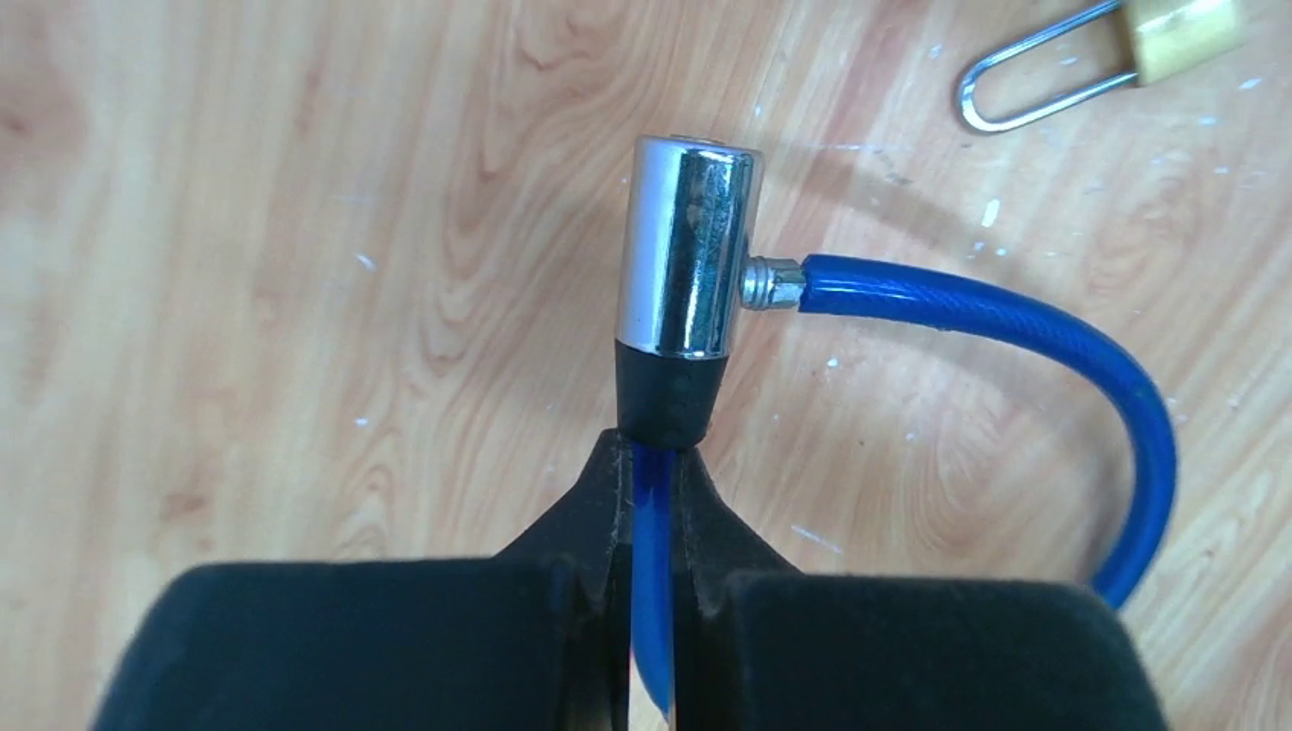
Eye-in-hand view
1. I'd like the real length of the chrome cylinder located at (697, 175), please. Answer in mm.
39
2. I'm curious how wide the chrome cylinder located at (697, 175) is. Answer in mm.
23
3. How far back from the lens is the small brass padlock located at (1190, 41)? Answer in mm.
185
